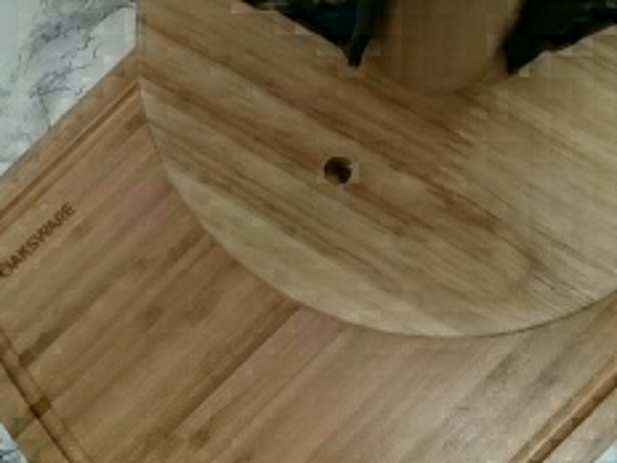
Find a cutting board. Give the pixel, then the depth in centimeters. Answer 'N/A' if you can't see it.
(163,376), 39.0 cm
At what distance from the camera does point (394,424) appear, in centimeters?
37.4 cm
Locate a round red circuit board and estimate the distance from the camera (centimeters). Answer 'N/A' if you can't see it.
N/A
